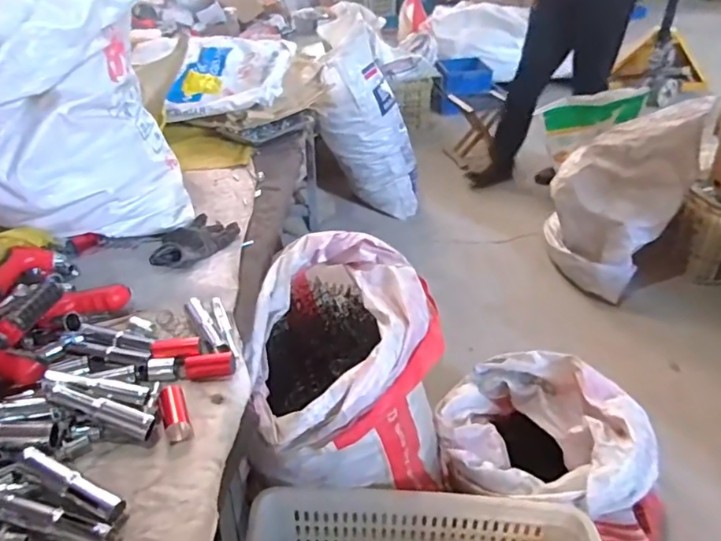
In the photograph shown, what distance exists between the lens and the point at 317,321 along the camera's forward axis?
1155 mm

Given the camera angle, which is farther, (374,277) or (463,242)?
(463,242)

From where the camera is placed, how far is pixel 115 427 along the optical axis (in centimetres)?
60.6

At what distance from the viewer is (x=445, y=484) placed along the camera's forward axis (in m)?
1.151

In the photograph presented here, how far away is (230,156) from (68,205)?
0.546 meters

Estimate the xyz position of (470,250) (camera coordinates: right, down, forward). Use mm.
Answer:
(427, -79, 2198)

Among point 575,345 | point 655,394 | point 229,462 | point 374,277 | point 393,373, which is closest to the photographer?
point 229,462

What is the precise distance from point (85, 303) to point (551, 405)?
37.76 inches

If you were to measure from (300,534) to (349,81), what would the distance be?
1.715 meters

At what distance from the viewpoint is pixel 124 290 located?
81.3 cm

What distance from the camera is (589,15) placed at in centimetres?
248.2

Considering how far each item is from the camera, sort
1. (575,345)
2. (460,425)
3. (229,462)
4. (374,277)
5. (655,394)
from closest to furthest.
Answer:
(229,462)
(374,277)
(460,425)
(655,394)
(575,345)

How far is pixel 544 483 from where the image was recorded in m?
0.996

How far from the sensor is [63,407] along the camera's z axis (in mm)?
610

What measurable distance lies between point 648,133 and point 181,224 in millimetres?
1543

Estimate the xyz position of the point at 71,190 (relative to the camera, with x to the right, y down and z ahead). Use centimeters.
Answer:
(-52.7, -14.5, 93.7)

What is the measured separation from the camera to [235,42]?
1.800 meters

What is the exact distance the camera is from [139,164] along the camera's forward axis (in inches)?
39.14

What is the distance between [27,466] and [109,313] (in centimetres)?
31.7

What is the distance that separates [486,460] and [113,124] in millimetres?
945

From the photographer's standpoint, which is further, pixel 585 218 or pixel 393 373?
pixel 585 218

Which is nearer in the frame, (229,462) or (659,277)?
(229,462)

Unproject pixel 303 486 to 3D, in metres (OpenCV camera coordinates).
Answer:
(-0.099, 0.364, 0.917)
